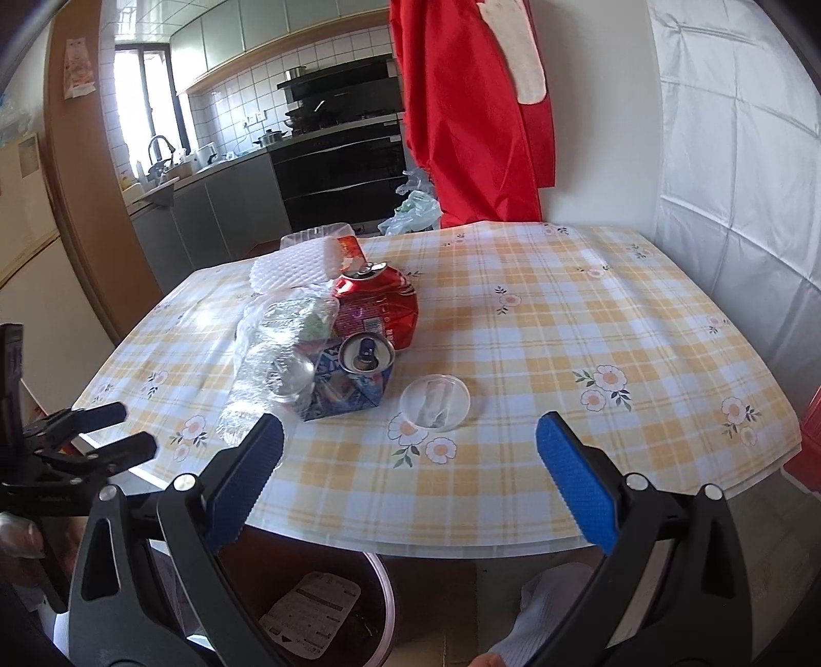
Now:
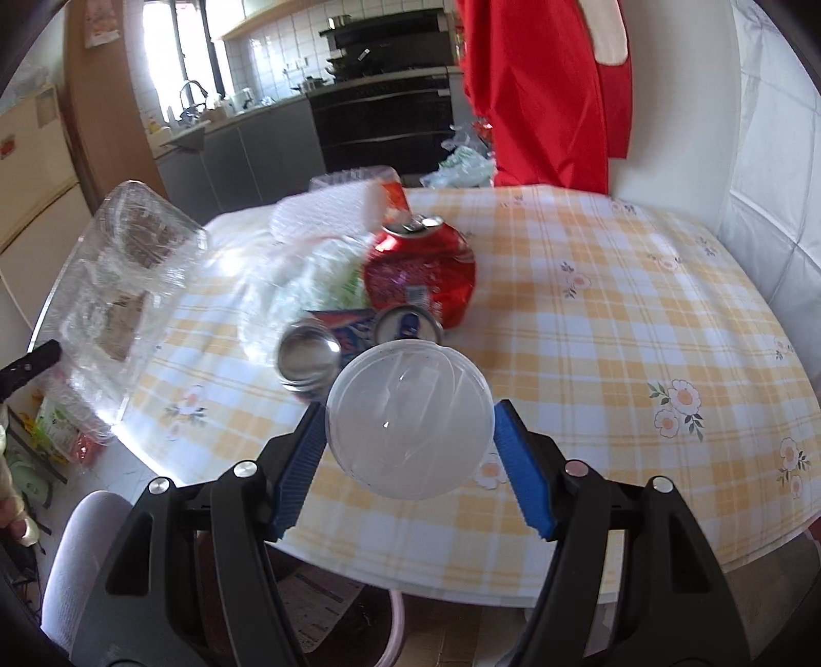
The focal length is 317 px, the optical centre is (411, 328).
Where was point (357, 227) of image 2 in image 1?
[320, 276]
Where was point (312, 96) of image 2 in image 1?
[272, 150]
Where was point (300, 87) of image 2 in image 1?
[261, 141]
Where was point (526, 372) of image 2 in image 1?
[465, 375]
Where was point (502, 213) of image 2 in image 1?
[445, 251]
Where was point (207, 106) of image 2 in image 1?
[173, 162]
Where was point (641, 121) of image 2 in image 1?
[566, 149]
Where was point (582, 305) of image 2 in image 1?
[513, 318]
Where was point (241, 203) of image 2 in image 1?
[211, 258]
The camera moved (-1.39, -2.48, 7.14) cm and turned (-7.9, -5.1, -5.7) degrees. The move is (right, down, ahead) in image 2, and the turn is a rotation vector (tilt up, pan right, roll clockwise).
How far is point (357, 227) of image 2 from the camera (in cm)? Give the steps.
Same point in image 1: (320, 276)
Lens distortion: small
Without the rotation = (320, 276) rotated by (7.9, 5.1, 5.7) degrees = (355, 224)
Parallax in y = 224 - 227 = -3 px, too small to triangulate
Depth ~ 30.6 cm
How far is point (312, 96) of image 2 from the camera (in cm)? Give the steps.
Same point in image 1: (272, 150)
Lens distortion: too large to triangulate
Depth ~ 154.9 cm
